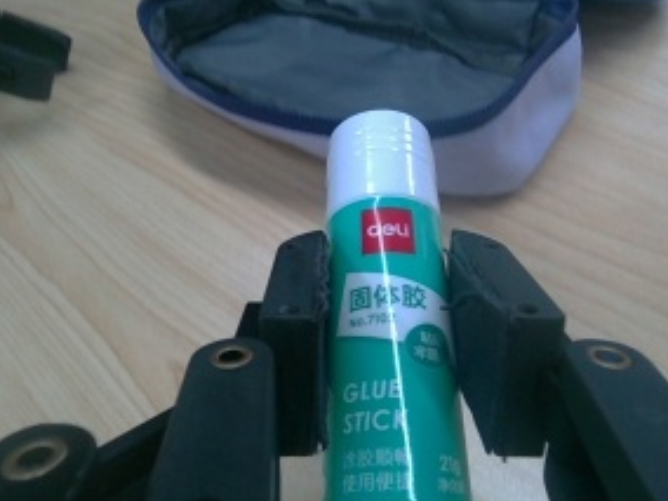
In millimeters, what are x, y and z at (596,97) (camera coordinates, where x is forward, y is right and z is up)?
(233, 122, 71)

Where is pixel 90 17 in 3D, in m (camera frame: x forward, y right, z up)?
(0.388, -0.185, 0.177)

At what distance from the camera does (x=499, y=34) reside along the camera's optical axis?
25.0 centimetres

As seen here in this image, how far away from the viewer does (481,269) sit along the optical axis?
0.283 feet

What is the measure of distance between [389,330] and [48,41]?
32.3 centimetres

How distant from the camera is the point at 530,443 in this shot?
0.076m

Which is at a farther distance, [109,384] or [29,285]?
[29,285]

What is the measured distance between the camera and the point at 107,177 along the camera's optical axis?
0.832 feet

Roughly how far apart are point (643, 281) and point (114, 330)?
189 mm

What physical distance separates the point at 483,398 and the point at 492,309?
1.4 centimetres

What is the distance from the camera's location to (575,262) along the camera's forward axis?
17.7cm

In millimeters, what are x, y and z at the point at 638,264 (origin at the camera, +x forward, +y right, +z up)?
(173, 105, -5)

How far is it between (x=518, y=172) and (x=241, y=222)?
11.4 centimetres

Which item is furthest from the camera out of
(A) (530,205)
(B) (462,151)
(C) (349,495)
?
(A) (530,205)

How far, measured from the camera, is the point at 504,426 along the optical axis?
0.076 m

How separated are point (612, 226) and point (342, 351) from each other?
142 mm

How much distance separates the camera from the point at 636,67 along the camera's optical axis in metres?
0.242

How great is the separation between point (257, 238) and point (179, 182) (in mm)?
59

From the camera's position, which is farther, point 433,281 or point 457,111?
point 457,111

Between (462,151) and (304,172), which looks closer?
(462,151)

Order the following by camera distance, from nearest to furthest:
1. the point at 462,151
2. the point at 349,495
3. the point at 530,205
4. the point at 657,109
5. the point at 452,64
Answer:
the point at 349,495 → the point at 462,151 → the point at 530,205 → the point at 657,109 → the point at 452,64

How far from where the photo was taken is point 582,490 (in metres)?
0.065

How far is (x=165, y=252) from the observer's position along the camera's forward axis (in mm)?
214
